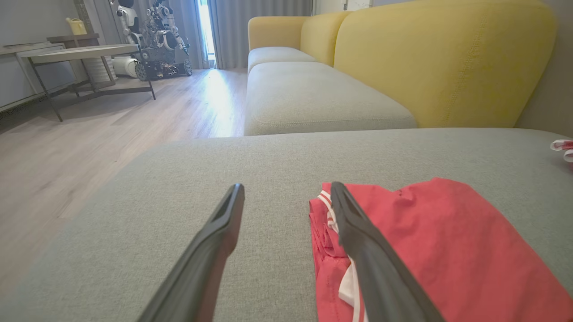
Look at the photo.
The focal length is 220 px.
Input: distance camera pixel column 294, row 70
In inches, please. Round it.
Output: 46 inches.
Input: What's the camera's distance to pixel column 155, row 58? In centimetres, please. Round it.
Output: 277 centimetres.
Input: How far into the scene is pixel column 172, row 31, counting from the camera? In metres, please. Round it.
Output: 2.77 metres.
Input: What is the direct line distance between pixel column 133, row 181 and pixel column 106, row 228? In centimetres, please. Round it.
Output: 10 centimetres.
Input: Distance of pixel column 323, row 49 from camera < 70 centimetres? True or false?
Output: False.
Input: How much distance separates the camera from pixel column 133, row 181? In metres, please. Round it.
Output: 0.35 metres.
